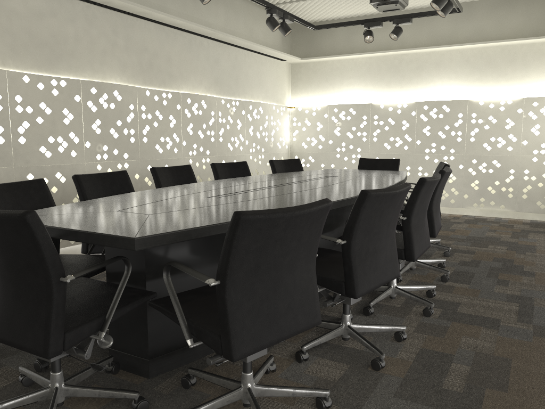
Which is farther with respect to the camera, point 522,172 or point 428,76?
point 428,76

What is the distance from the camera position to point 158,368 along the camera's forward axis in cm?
191

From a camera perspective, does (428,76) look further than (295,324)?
Yes

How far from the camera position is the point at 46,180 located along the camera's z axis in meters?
3.56

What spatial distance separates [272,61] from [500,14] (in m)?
2.80

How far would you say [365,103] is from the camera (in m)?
6.37

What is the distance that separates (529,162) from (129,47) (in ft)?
14.7

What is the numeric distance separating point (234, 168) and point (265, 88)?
2.55 m

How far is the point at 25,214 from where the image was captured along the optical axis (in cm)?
129

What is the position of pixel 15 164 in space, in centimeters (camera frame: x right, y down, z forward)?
(-179, -28, 328)

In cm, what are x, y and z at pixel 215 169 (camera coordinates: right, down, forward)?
(-46, -28, 382)

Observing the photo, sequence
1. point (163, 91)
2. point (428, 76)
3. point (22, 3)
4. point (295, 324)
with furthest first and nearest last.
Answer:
1. point (428, 76)
2. point (163, 91)
3. point (22, 3)
4. point (295, 324)

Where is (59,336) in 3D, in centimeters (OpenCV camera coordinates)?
(-64, 39, 141)

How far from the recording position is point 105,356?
2.08m

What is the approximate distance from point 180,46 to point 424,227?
326 centimetres

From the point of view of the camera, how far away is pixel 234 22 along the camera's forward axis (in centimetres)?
555

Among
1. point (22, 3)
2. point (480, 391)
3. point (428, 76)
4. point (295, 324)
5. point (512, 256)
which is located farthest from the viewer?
point (428, 76)

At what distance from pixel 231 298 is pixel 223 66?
447cm

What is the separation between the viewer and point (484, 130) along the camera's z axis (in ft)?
18.3

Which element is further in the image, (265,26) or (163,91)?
(265,26)

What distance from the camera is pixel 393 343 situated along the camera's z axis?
2.22 m

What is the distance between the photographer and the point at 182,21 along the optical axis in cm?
435

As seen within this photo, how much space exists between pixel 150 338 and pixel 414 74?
5219mm
